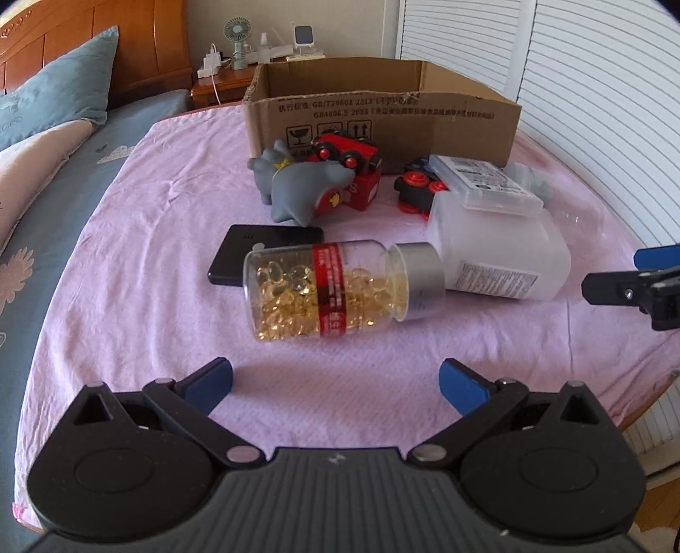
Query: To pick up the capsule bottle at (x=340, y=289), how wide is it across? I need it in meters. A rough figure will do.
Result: 0.04m.
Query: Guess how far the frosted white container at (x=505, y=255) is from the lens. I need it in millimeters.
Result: 157mm.
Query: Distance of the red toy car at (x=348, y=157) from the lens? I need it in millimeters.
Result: 208mm.
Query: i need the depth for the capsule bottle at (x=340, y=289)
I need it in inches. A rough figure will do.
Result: 5in.
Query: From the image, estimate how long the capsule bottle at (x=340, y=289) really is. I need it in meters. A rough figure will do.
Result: 0.09m.
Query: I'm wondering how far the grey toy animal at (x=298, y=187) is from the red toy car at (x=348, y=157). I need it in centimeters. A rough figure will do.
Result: 4cm.
